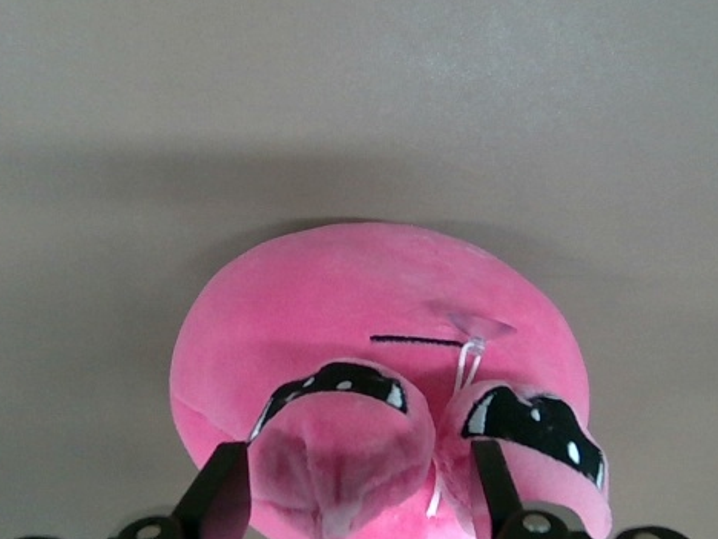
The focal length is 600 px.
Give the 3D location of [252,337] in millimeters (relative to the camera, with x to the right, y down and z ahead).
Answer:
(-39, 25, 225)

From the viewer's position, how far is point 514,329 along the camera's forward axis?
0.22m

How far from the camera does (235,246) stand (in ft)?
1.08

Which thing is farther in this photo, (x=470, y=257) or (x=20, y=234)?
(x=20, y=234)

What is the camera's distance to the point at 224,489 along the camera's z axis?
141 mm

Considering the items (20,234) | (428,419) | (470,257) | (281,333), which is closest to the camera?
(428,419)

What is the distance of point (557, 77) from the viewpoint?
0.30 m

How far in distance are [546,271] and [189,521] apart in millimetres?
249

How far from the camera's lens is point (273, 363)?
0.713ft

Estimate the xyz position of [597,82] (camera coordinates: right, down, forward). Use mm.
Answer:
(124, -98, 298)

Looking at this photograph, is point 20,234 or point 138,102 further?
point 20,234

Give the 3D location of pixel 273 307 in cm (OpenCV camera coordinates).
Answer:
(-3.2, 1.4, 22.7)

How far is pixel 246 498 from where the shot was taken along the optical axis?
15.8 cm

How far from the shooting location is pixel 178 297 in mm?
338

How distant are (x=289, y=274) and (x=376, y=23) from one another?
14.4cm

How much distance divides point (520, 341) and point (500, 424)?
54 mm

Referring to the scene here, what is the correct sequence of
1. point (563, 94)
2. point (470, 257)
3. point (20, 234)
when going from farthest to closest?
1. point (20, 234)
2. point (563, 94)
3. point (470, 257)

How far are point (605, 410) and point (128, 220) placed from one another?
0.960 feet

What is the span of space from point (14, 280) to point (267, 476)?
0.815 feet

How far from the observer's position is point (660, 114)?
300mm

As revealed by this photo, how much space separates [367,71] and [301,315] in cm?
14.6

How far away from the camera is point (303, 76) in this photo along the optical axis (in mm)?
305
